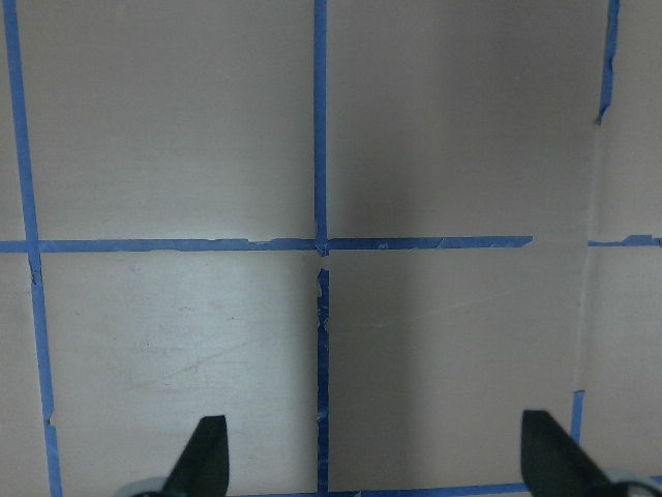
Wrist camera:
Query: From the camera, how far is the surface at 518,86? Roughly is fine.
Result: About 40 cm from the camera.
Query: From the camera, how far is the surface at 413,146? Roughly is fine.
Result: About 40 cm from the camera.
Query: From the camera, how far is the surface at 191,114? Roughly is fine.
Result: About 39 cm from the camera.
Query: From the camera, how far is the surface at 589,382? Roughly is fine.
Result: About 45 cm from the camera.
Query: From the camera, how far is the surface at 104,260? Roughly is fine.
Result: About 40 cm from the camera.
